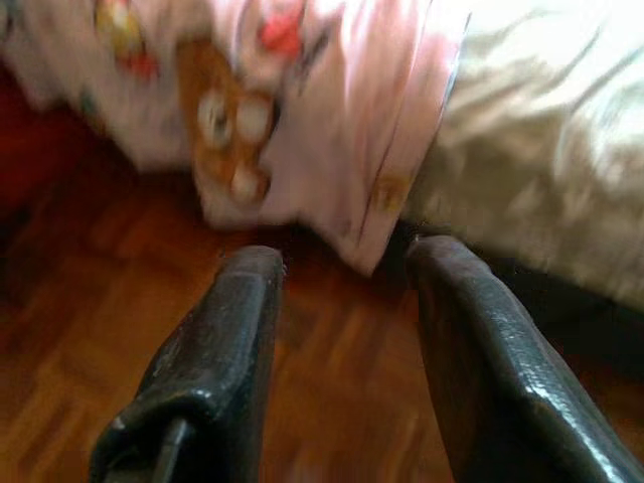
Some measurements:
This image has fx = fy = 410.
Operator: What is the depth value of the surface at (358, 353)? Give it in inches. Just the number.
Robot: 31.7
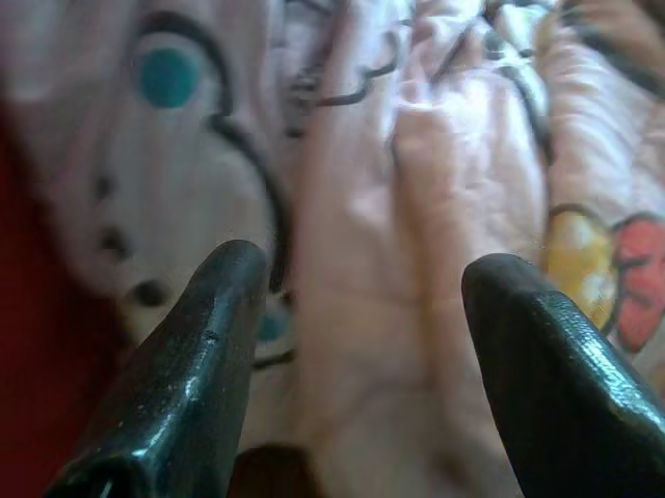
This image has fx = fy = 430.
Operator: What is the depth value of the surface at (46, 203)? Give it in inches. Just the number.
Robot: 9.1
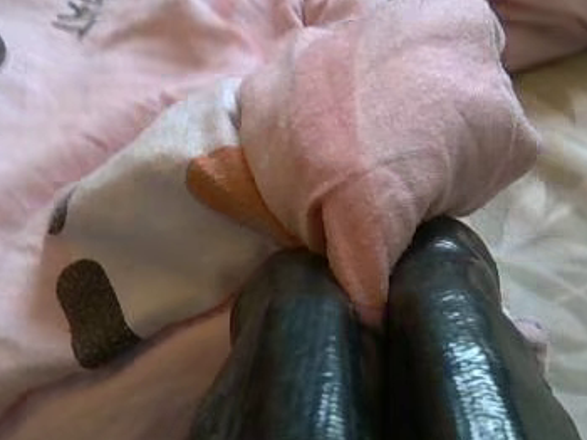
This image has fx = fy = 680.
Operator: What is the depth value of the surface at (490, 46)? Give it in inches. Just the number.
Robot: 4.0
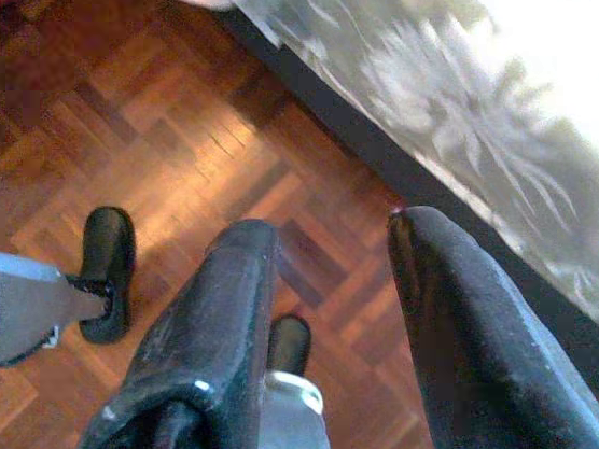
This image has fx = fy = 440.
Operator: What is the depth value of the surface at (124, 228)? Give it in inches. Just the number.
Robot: 25.9
